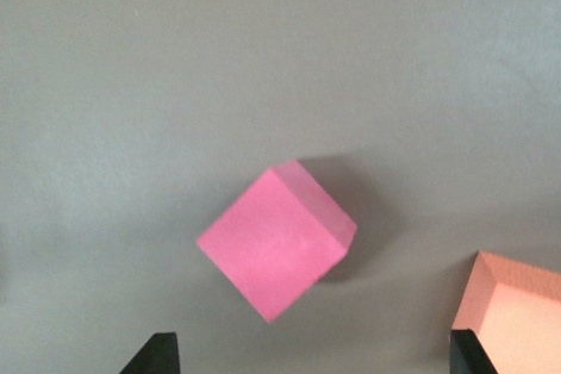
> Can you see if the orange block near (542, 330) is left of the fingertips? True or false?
False
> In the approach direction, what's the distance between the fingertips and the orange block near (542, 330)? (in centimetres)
That'd be 6.2 centimetres.
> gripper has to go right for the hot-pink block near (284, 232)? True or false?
False
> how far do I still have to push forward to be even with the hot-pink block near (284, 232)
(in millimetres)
78 millimetres.
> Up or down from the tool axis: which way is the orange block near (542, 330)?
Move the gripper down.
